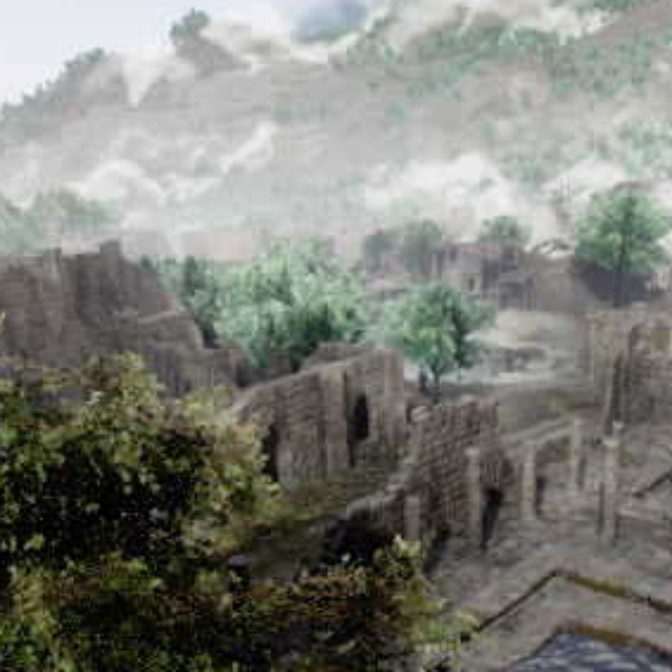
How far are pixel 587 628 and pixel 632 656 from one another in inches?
73.7

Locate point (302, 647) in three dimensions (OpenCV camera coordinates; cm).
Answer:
(-103, 952, 2208)

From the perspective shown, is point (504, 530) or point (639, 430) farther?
point (639, 430)

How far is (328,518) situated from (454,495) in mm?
7970

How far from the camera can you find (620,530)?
27.8 metres

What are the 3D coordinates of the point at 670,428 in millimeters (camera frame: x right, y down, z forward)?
(16779, 4640, 36818)

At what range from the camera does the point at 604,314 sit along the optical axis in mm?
49701

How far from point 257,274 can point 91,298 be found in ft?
43.5

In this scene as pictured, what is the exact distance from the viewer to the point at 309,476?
134ft

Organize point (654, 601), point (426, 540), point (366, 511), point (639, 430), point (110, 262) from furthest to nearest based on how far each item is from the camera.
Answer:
1. point (110, 262)
2. point (639, 430)
3. point (426, 540)
4. point (366, 511)
5. point (654, 601)

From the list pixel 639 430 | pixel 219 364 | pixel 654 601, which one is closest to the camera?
pixel 654 601

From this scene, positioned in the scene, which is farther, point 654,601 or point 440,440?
point 440,440

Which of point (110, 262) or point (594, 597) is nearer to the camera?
point (594, 597)

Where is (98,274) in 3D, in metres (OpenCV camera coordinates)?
(-18.69, -4.38, 63.87)

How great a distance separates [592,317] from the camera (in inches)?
1970

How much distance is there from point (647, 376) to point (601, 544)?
13.8 meters

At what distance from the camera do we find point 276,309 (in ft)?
204

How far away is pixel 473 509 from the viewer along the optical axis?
26.7m

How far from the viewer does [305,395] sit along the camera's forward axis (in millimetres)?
40219

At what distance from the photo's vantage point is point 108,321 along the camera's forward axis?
212 feet

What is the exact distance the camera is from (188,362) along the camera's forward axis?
50.2 m

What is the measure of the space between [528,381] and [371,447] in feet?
103

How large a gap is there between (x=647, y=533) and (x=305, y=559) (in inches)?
554
